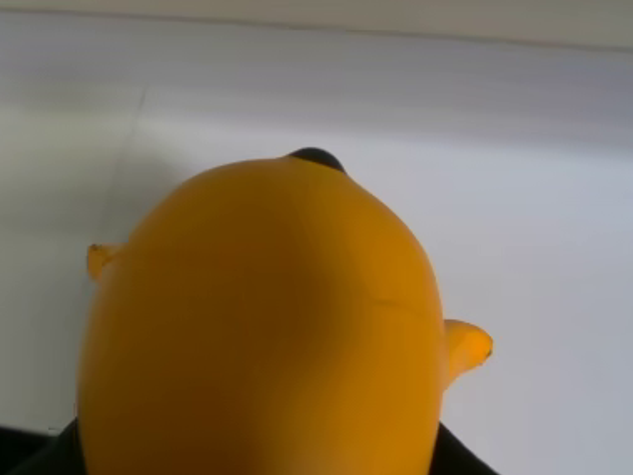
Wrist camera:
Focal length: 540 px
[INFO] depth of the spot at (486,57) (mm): 257
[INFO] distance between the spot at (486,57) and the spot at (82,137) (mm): 184
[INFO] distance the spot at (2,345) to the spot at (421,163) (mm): 177
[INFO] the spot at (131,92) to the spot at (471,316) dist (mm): 170
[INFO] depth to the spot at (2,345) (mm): 180
